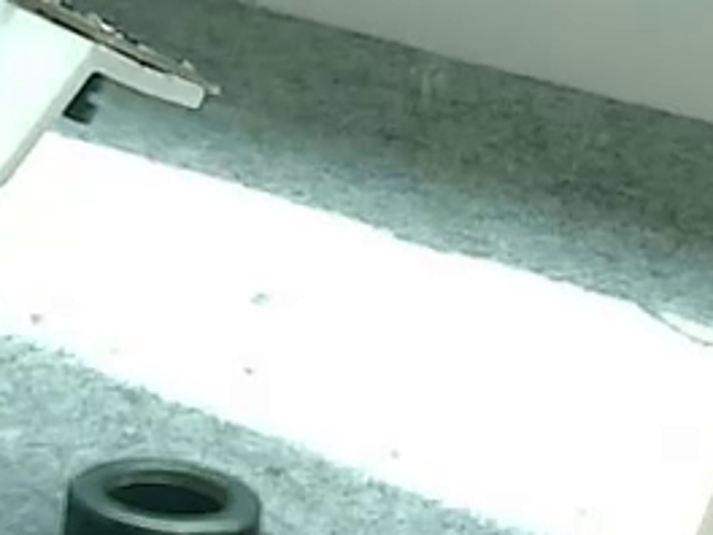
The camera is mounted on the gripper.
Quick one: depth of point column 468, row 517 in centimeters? 28.7 cm
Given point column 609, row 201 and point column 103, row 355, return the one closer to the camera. point column 103, row 355
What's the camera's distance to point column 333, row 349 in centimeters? 32.8 cm
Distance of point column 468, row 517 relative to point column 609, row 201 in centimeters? 15.8 cm
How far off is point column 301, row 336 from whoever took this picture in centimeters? 33.0 cm
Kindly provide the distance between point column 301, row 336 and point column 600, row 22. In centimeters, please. 19.6 cm
